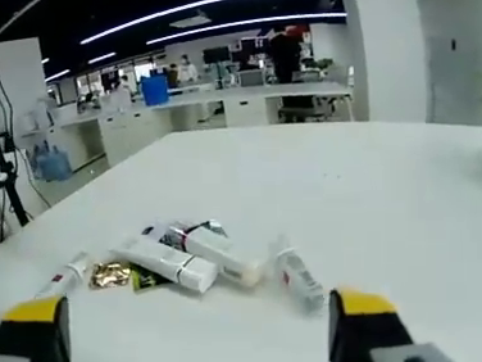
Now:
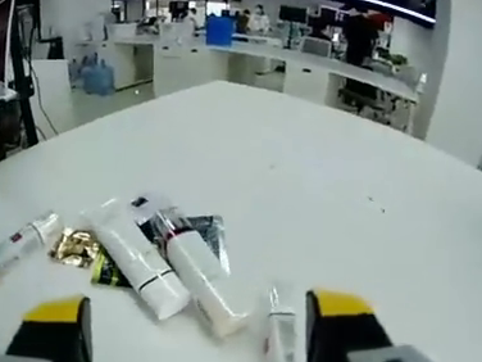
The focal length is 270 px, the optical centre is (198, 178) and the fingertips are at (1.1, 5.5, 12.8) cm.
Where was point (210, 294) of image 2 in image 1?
[230, 259]
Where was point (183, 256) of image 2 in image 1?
[199, 244]
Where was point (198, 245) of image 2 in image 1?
[207, 234]
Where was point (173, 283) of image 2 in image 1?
[200, 263]
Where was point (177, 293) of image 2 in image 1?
[206, 269]
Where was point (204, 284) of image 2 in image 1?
[222, 255]
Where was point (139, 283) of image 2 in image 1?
[174, 274]
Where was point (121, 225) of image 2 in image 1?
[142, 246]
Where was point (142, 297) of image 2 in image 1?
[181, 282]
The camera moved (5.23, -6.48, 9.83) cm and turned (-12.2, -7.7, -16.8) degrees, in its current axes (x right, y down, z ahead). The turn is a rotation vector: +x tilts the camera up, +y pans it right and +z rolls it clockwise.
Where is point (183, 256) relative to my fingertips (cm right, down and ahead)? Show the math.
Same point in image 1: (199, 244)
Lens distortion: small
With the camera's turn undone = (199, 244) rotated by (12.2, 7.7, 16.8) degrees = (224, 189)
Parallax in y = 189 - 256 = -67 px
Pixels from centre = 189 - 178 = 11 px
Depth = (focal length * move down - pixels from centre * move ahead) / parallax = (270 * (-6.48) - 11 * 9.83) / (-67) = (-1749.6 - 108.13) / (-67) = -1857.73 / (-67) = 27.7 cm
Right of the camera ~ -1.5 cm
Down from the camera ~ 8.3 cm
Offset = (right, down, depth) - fingertips = (-1.5, 8.3, 27.7) - (1.1, 5.5, 12.8) = (-2.6, 2.8, 14.9) cm
Between the fingers? no
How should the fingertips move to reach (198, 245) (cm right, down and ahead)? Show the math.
Same point in image 1: (207, 234)
Lens distortion: small
With the camera's turn undone = (207, 234) rotated by (12.2, 7.7, 16.8) degrees = (235, 182)
Parallax in y = 182 - 245 = -63 px
Pixels from centre = 182 - 178 = 4 px
Depth = (focal length * move down - pixels from centre * move ahead) / parallax = (270 * (-6.48) - 4 * 9.83) / (-63) = (-1749.6 - 39.32) / (-63) = -1788.92 / (-63) = 28.4 cm
Right of the camera ~ 0.0 cm
Down from the camera ~ 7.3 cm
Offset = (right, down, depth) - fingertips = (0.0, 7.3, 28.4) - (1.1, 5.5, 12.8) = (-1.1, 1.8, 15.6) cm
Between the fingers? no
